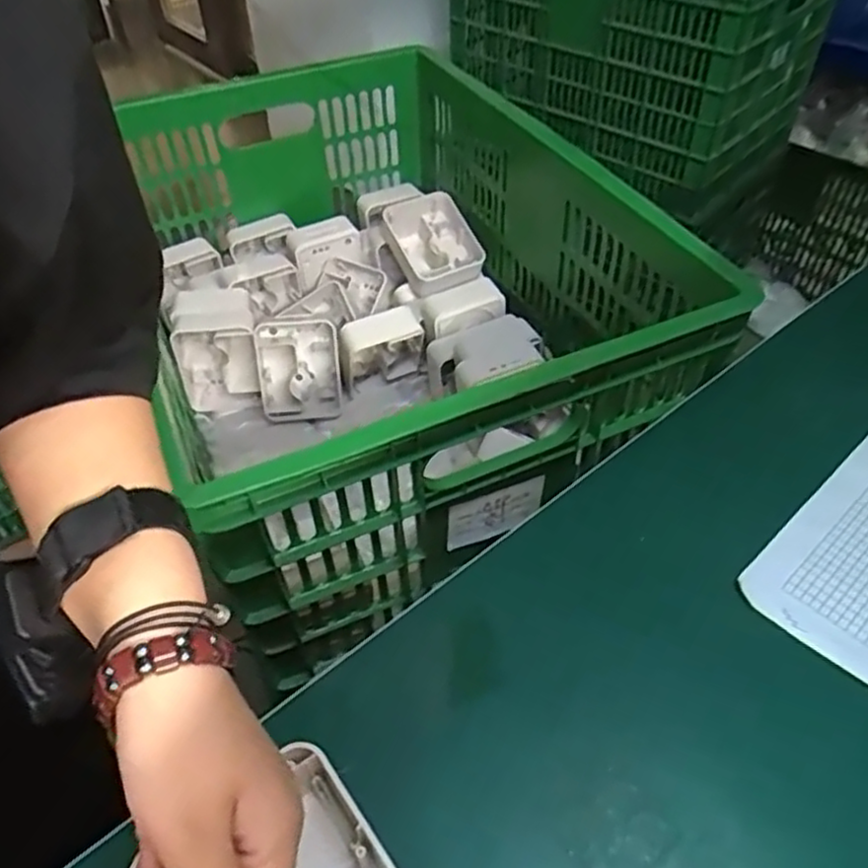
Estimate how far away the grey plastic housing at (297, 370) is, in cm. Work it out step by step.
Edge pixels: (297, 317), (297, 421)
Real span: about 13.1 cm
Span in pixels = 421 - 317 = 104 px
Focal length: about 700 px
Depth = focal length * real span / span in pixels = 700 * 13.1 / 104 = 88.2 cm
